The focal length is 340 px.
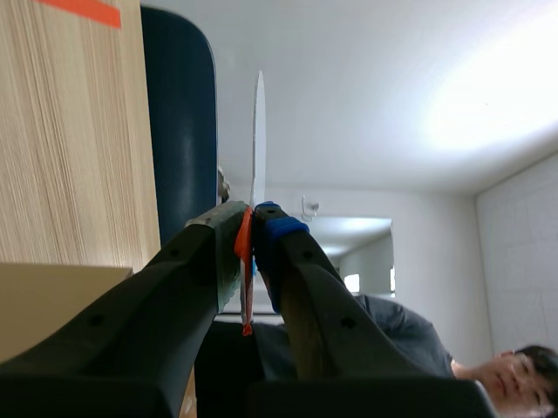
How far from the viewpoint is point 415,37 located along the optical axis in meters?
1.208

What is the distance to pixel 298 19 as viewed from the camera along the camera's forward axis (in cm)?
114.4

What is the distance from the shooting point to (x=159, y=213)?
20.89 inches

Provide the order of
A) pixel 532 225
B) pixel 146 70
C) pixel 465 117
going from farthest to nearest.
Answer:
pixel 532 225
pixel 465 117
pixel 146 70

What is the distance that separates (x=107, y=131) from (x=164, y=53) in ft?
0.546

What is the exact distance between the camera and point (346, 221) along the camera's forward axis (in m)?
2.683

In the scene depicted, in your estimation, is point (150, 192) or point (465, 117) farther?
point (465, 117)

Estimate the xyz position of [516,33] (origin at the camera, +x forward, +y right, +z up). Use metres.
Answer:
(1.167, 0.805, 0.602)

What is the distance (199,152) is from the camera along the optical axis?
548 millimetres

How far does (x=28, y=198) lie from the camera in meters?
0.247

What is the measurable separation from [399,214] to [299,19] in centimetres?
185.0

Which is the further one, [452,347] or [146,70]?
[452,347]

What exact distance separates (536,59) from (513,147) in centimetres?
77.0

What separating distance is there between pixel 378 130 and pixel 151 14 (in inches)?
61.38

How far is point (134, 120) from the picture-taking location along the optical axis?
1.377ft

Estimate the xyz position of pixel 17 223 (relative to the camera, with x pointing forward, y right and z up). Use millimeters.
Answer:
(237, -188, -12)

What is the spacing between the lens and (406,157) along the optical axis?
2.107m

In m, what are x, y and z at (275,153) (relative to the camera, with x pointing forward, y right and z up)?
(2.167, -0.052, 0.337)

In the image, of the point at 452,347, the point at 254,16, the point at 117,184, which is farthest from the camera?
the point at 452,347

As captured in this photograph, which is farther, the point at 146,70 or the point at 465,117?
the point at 465,117

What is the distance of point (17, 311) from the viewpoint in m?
0.150

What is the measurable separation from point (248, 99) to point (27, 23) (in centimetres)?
143.4

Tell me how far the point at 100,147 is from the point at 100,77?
70mm
